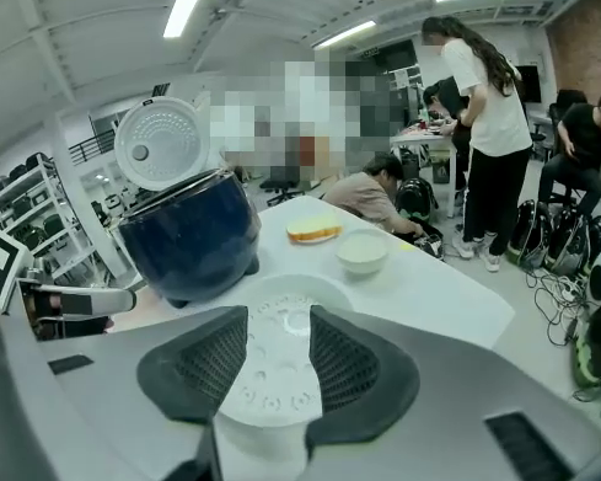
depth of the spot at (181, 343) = 0.062m
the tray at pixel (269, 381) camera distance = 0.203m
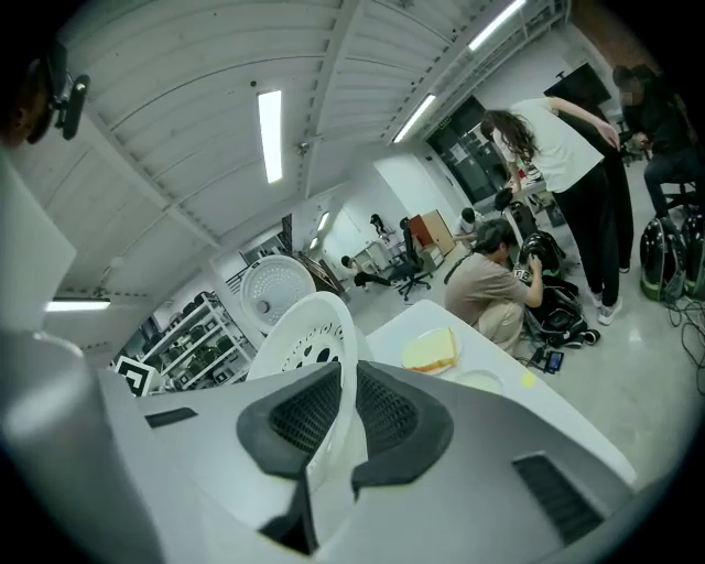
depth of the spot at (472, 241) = 2.201m
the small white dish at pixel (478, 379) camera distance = 0.201m
